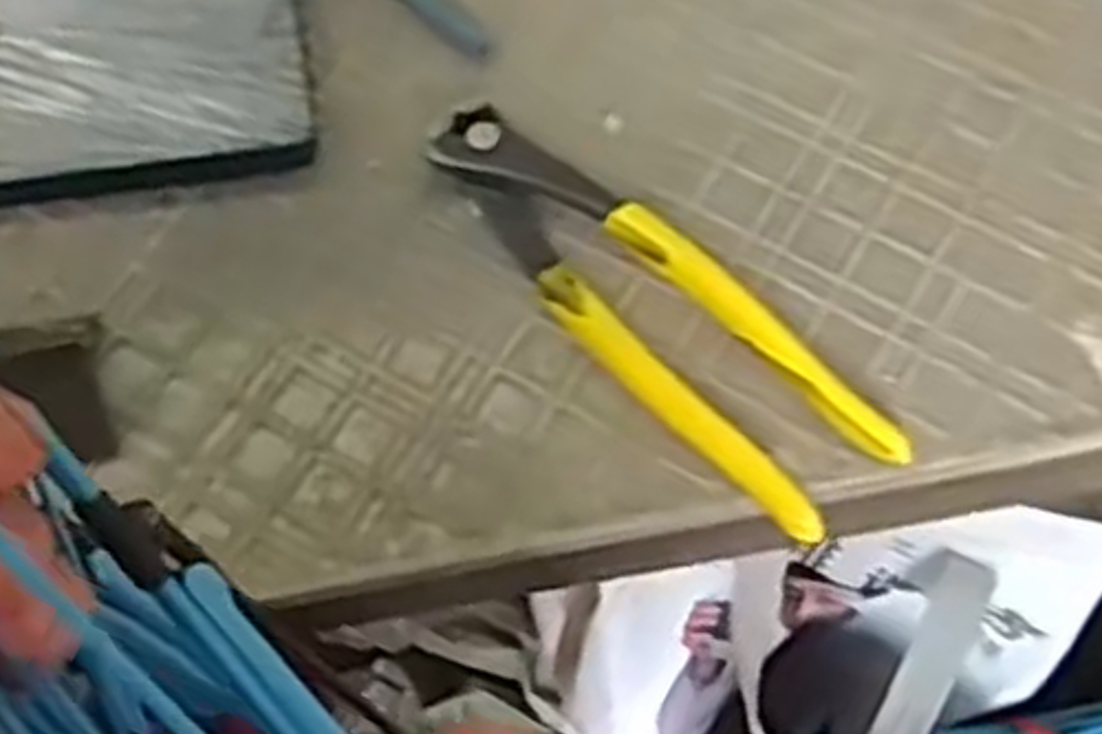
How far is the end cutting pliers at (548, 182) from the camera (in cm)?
41.4
